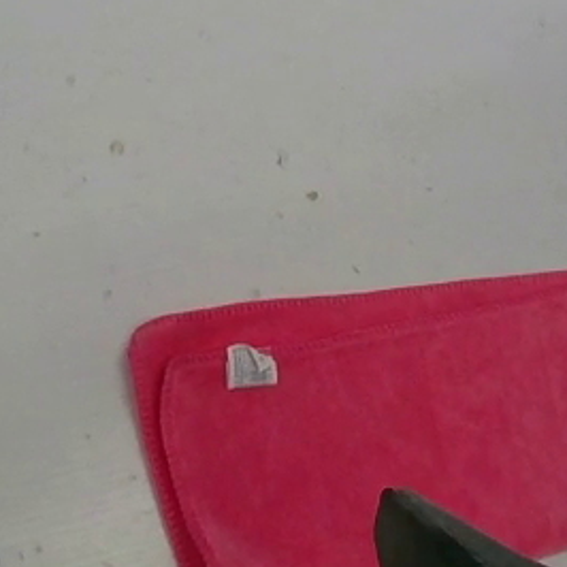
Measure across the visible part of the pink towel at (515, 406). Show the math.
True size ≈ 14.7 cm
Edges: (489, 280), (546, 553)
Size in pixels = √((546 − 489)² + (553 − 280)²) = 279 px
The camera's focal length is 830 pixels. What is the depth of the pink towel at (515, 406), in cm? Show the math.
Depth = focal length × true size / size in pixels = 830 × 14.7 / 279 = 43.7 cm
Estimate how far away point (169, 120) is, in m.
0.45
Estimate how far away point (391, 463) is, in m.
0.40
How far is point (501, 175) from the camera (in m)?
0.48
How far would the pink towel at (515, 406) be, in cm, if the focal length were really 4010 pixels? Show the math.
Depth = focal length × true size / size in pixels = 4010 × 14.7 / 279 = 211.3 cm
